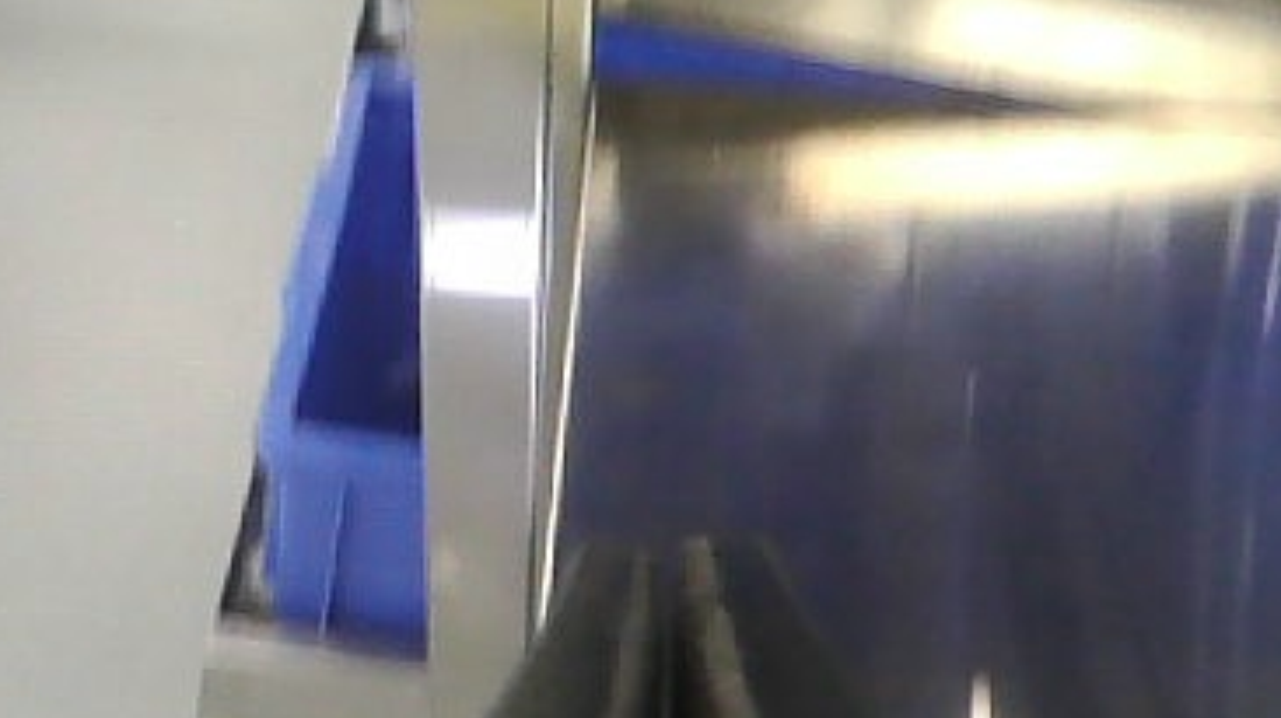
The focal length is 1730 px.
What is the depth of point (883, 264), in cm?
56.2
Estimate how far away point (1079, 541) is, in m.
0.474
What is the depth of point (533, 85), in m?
0.626
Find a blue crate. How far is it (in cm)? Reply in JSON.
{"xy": [337, 443], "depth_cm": 85.8}
